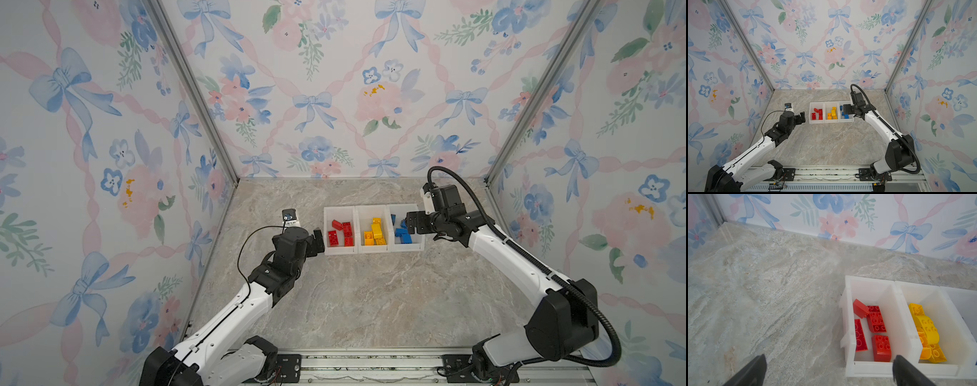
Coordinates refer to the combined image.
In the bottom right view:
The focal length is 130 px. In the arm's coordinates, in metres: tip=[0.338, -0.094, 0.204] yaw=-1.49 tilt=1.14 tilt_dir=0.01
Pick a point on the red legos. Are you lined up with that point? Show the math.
Red legos: pixel (875, 320)
Going straight down, the gripper lands at: (811, 385)
Offset right in the picture ≈ 0.141 m
Offset up in the picture ≈ 0.114 m
Picture right, in the arm's axes = (cos(yaw), sin(yaw)) = (cos(-1.49), sin(-1.49)) = (0.081, -0.997)
Picture up, in the arm's axes = (-sin(yaw), cos(yaw)) = (0.997, 0.081)
Move = offset right * picture right + offset up * picture up = 0.141 * (0.081, -0.997) + 0.114 * (0.997, 0.081) = (0.125, -0.131) m
New position = tip + move = (0.338, -0.094) + (0.125, -0.131) = (0.463, -0.225) m
Distance to move = sqrt(0.125^2 + (-0.131)^2) = 0.181 m
Lined up (within 0.02 m)? 0.181 >= 0.02, so no
